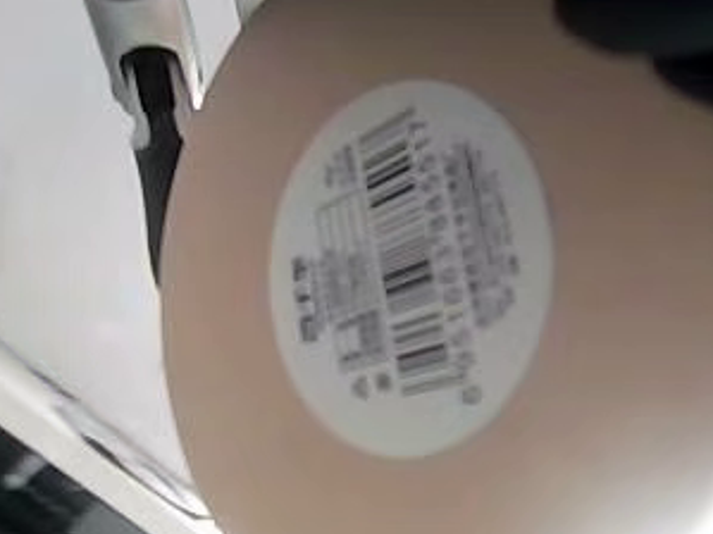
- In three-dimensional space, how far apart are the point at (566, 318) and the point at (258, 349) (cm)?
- Just about 4.3 centimetres.
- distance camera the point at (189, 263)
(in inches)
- 4.3 inches from the camera.
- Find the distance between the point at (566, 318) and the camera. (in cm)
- 7.1 centimetres.
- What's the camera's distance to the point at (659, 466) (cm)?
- Close to 6.5 centimetres.
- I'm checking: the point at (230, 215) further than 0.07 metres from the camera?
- Yes.
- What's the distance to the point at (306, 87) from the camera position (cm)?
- Roughly 9.3 centimetres.
